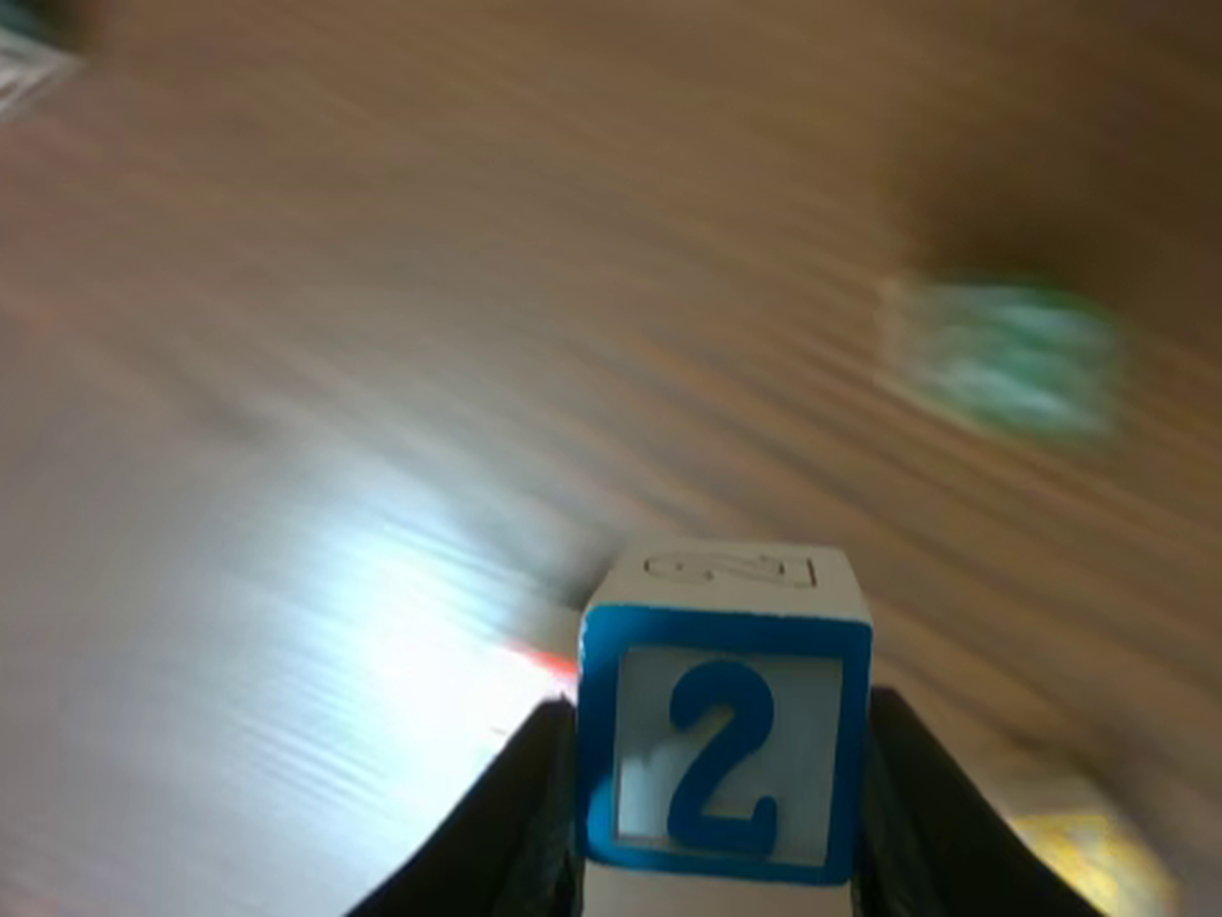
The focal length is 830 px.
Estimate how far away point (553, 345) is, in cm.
22.1
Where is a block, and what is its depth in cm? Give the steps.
Position in the image: (724, 625)
Opposite edges: (579, 698), (863, 718)
Apparent span = √((863 - 579)² + (718 - 698)²) = 285 px
True span ≈ 2.9 cm
Depth = focal length · true span / apparent span = 830 · 2.9 / 285 = 8.4 cm
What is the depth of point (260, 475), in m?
0.231
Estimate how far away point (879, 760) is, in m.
0.077
